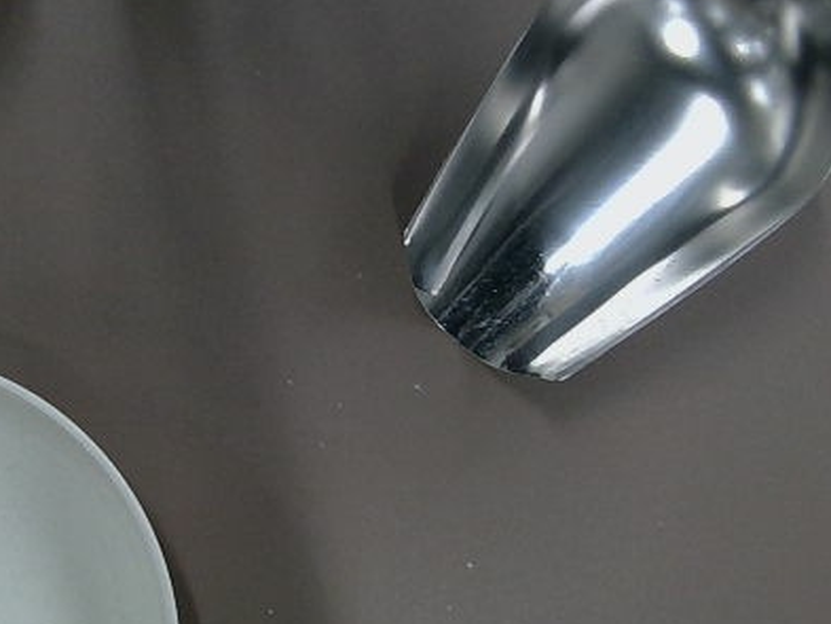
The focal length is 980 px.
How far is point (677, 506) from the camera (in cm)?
32.4
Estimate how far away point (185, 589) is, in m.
0.339
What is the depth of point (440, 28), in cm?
32.9
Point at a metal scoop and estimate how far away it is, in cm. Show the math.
Position in the image: (669, 111)
Edges: (550, 1), (817, 188)
Apparent span = √((817 − 550)² + (188 − 1)²) = 326 px
Physical span ≈ 9.6 cm
Depth = focal length × physical span ÷ apparent span = 980 × 9.6 ÷ 326 = 28.9 cm
